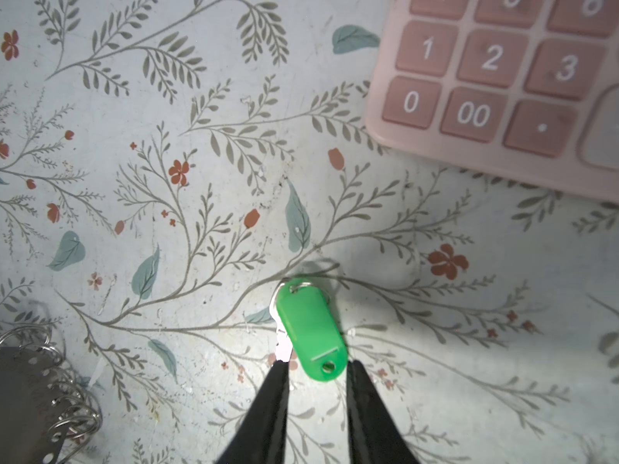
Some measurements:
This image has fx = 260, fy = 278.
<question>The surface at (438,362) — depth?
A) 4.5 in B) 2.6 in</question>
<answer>A</answer>
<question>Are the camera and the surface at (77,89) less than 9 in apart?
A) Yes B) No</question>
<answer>A</answer>
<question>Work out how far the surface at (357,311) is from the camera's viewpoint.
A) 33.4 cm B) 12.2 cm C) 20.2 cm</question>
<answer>B</answer>
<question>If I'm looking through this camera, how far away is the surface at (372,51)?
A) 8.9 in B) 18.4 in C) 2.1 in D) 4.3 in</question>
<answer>D</answer>
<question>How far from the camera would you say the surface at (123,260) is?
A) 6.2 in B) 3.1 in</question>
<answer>A</answer>
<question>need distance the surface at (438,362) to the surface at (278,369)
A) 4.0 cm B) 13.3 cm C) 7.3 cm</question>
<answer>C</answer>
